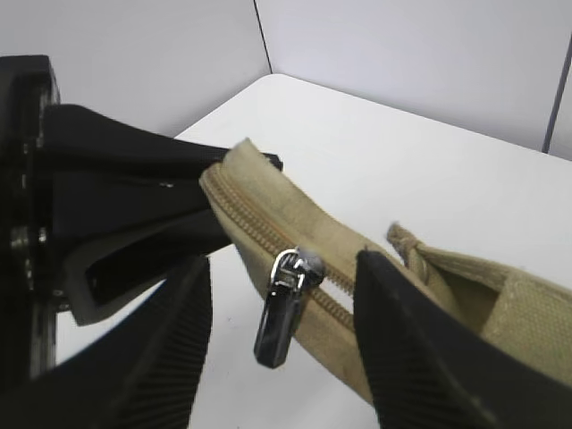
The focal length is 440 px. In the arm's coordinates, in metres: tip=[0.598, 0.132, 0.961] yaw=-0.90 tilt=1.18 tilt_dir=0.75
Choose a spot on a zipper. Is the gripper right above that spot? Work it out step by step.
Zipper: at (259, 228)
Spot straight below the gripper: (285, 294)
Gap right in the picture ≈ -0.006 m
Gap up in the picture ≈ 0.017 m
Picture right, in the arm's axes = (cos(yaw), sin(yaw)) = (cos(-0.90), sin(-0.90)) = (0.622, -0.783)
Picture up, in the arm's axes = (-sin(yaw), cos(yaw)) = (0.783, 0.622)
Move = gap right × picture right + gap up × picture up = -0.006 × (0.622, -0.783) + 0.017 × (0.783, 0.622) = (0.010, 0.015) m
Target = tip + move = (0.598, 0.132) + (0.010, 0.015) = (0.608, 0.147) m
Length of the move = √(0.010² + 0.015²) = 0.018 m
Lined up (within 0.02 m)? 0.018 < 0.02, so yes
